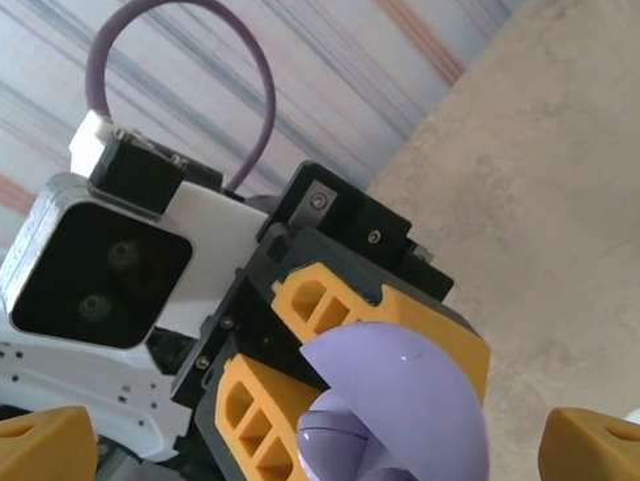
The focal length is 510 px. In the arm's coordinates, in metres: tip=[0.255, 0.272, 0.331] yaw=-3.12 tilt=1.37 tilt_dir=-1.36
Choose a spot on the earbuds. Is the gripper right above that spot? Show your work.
Earbuds: pixel (349, 438)
Where the gripper would land: (337, 448)
Gap right in the picture ~ 0.002 m
Gap up in the picture ~ 0.001 m
Picture right, in the arm's axes = (cos(yaw), sin(yaw)) = (cos(-3.12), sin(-3.12)) = (-1.000, -0.022)
Picture up, in the arm's axes = (-sin(yaw), cos(yaw)) = (0.022, -1.000)
Move = gap right * picture right + gap up * picture up = 0.002 * (-1.000, -0.022) + 0.001 * (0.022, -1.000) = (-0.002, -0.001) m
Target = tip + move = (0.255, 0.272) + (-0.002, -0.001) = (0.253, 0.271) m
Distance to move = sqrt((-0.002)**2 + (-0.001)**2) = 0.002 m
Lined up (within 0.02 m)? 0.002 < 0.02, so yes
